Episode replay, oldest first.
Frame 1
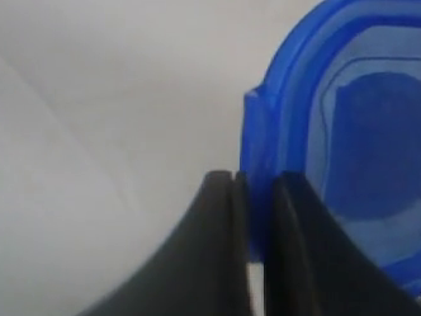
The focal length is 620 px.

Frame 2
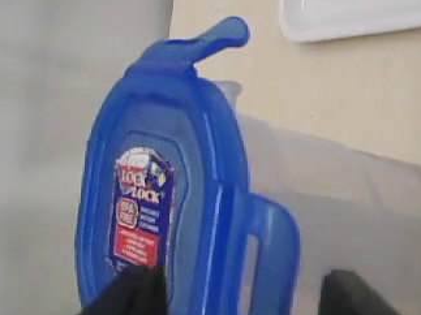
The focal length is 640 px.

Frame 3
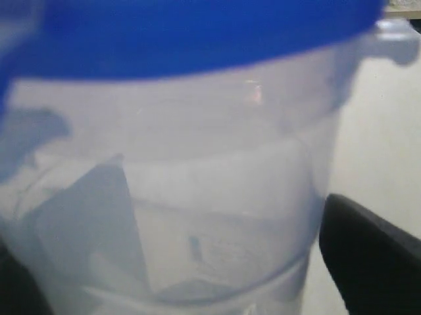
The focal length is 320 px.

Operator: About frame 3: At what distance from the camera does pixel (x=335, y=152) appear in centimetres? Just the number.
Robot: 30.1
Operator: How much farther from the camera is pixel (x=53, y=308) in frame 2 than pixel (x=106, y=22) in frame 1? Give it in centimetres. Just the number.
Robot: 15.3
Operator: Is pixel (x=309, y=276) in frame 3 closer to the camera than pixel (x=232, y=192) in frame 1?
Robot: No.
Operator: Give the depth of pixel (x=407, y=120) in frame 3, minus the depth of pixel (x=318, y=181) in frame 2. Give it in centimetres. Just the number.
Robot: 18.1
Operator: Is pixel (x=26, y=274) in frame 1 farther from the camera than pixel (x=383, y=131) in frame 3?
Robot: Yes.
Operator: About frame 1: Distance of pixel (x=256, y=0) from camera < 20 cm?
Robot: No.
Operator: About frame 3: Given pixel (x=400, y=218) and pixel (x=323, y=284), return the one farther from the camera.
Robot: pixel (x=400, y=218)
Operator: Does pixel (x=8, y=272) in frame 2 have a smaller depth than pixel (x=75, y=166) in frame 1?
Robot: No.
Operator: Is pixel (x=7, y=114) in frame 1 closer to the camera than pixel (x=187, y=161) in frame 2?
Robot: No.
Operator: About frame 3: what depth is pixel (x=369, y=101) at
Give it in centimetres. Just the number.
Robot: 38.5
